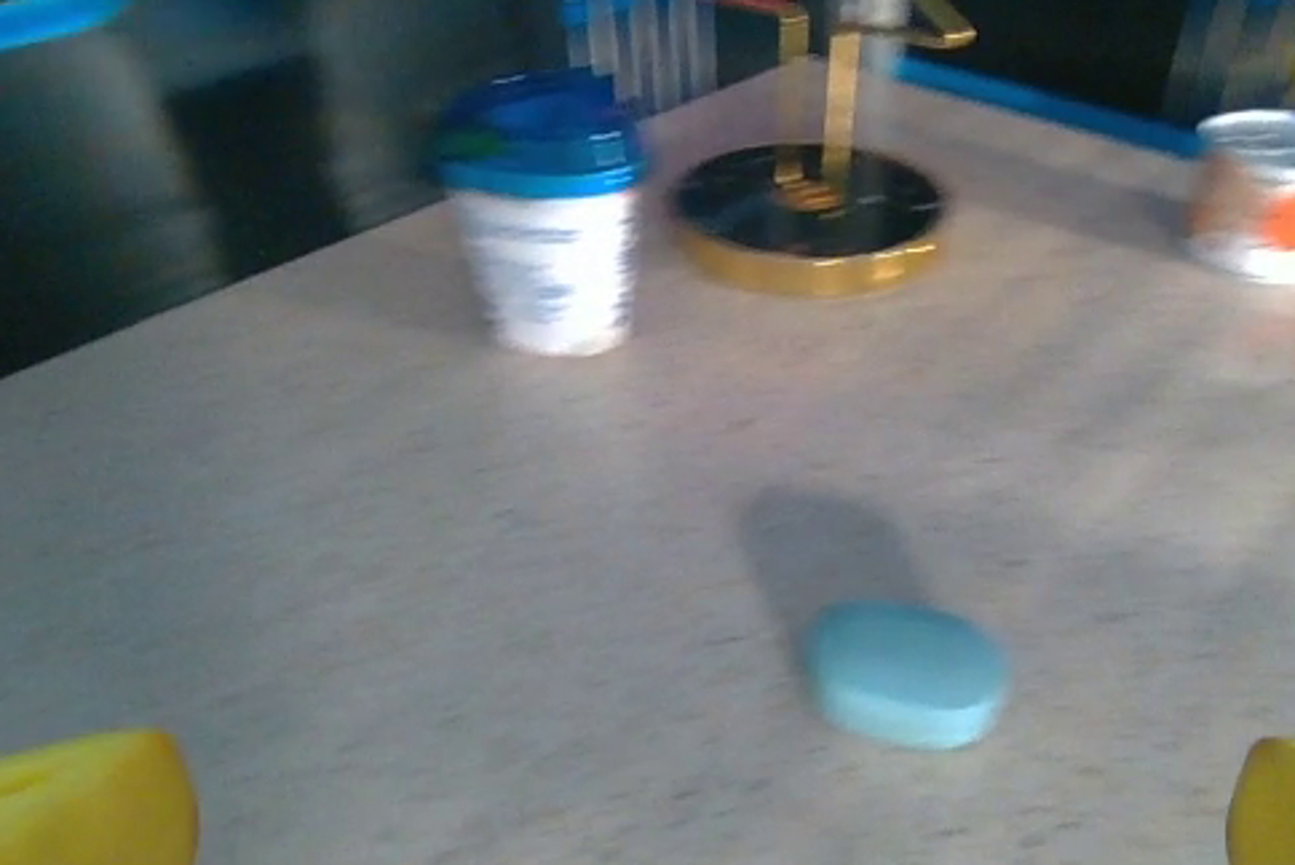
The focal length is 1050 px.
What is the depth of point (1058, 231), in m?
0.583
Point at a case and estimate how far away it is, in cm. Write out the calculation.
Location: (905, 673)
Opposite edges: (805, 658), (1008, 692)
Size in pixels = sqrt((1008 - 805)^2 + (692 - 658)^2) = 206 px
True size: about 6.0 cm
Depth = focal length * true size / size in pixels = 1050 * 6.0 / 206 = 30.6 cm
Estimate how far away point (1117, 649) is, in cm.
34.5
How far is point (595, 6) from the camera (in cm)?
66.7
